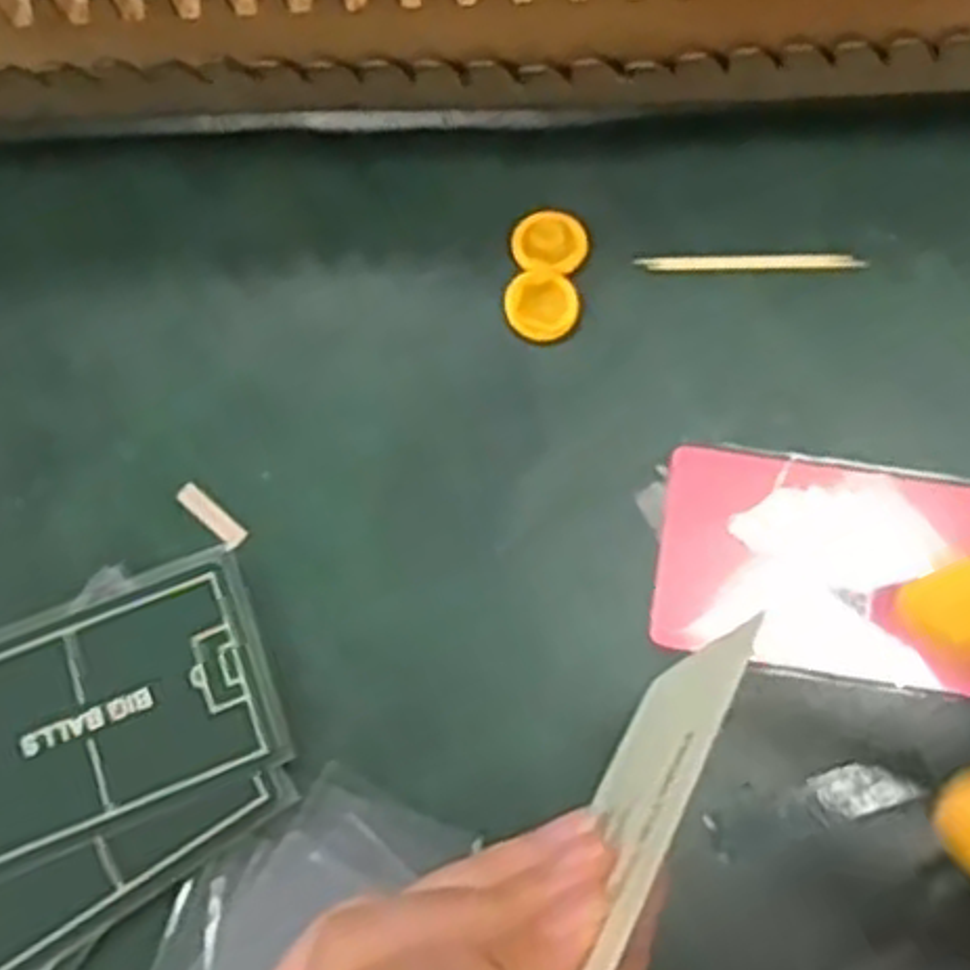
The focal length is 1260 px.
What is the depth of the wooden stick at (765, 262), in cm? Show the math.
Opposite edges: (635, 264), (867, 264)
Real span ≈ 6.7 cm
Span in the image = 867 - 635 = 232 px
Depth = focal length · real span / span in the image = 1260 · 6.7 / 232 = 36.4 cm
